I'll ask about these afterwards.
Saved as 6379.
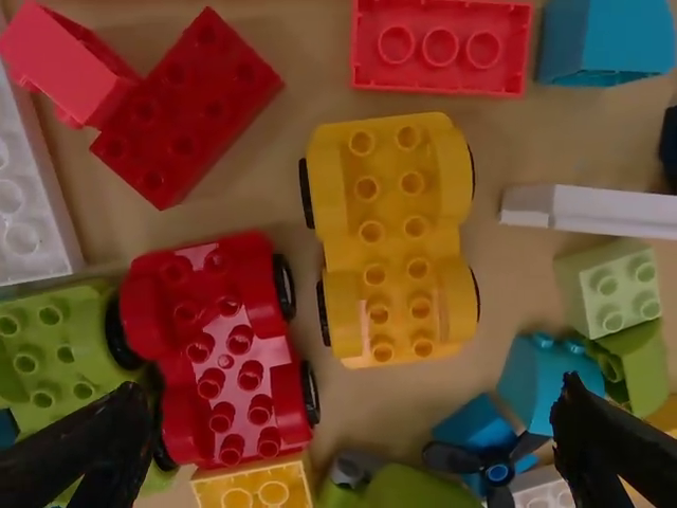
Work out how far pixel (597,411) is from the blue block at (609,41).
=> 12.3 cm.
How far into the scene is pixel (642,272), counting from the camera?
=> 16.8 cm.
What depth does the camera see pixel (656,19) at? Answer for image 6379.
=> 13.6 cm.
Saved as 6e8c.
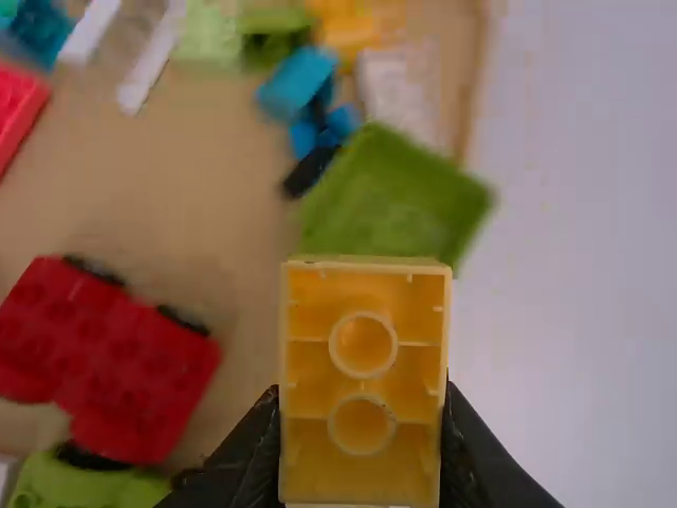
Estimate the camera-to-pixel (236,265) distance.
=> 20.5 cm.
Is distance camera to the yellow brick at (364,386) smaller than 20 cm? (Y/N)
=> Y.
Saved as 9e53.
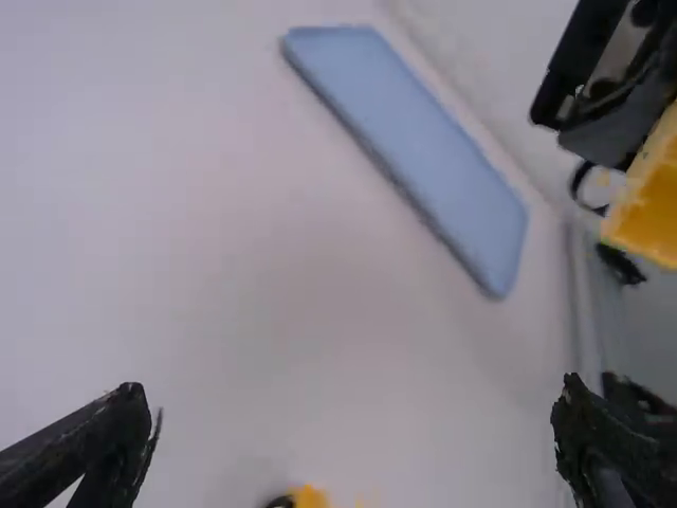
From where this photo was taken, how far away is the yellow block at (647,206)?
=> 12.9 cm.
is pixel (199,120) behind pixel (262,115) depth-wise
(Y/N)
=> N.
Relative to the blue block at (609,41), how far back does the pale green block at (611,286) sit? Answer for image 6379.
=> 3.2 cm.
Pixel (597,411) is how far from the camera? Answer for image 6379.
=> 7.9 cm.
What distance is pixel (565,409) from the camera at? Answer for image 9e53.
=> 9.1 cm.
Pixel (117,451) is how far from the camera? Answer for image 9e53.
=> 8.3 cm.
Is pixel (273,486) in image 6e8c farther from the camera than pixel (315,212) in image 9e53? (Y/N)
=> N.
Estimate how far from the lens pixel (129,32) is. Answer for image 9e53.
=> 31.9 cm.
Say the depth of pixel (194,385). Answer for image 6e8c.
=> 17.3 cm.
